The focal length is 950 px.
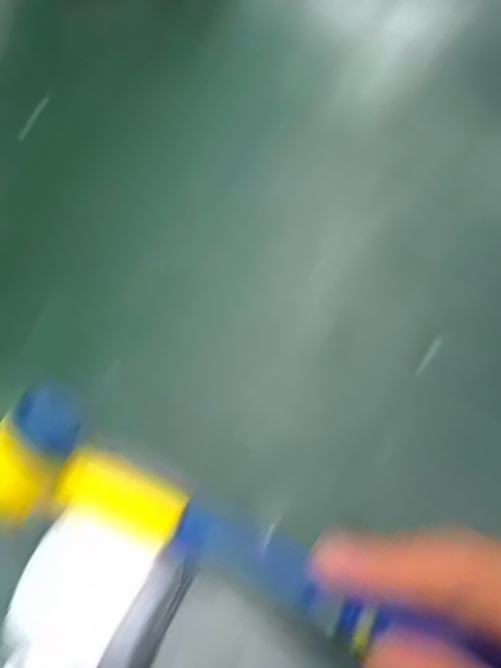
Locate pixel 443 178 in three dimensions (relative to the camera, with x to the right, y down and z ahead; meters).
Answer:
(0.116, -0.094, 0.593)

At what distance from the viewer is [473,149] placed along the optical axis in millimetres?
580

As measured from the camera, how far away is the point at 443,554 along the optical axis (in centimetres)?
35.4

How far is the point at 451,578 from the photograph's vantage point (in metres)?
0.350

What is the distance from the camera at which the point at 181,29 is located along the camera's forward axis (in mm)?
595

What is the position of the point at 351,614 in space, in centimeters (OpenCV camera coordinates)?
(3.5, 10.0, 34.5)

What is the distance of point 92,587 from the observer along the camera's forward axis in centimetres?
38.6

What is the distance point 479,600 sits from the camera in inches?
13.72

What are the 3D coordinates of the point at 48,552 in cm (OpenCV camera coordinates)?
(-8.3, 8.9, 38.3)

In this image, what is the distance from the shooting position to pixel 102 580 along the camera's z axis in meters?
0.388

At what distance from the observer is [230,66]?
0.602 m

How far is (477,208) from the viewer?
59.0 centimetres
